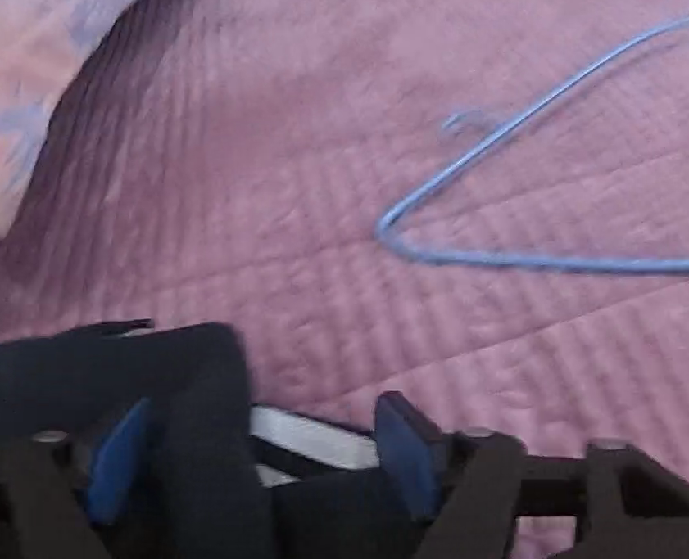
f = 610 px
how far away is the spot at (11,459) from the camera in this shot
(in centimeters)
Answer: 7.8 cm.
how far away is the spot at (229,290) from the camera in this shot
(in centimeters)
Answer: 23.4 cm.
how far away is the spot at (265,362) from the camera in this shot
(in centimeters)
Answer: 20.7 cm.
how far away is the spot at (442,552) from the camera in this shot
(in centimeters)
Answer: 6.4 cm.
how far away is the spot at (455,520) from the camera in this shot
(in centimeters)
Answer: 7.1 cm.
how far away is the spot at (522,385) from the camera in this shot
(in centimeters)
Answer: 18.1 cm.
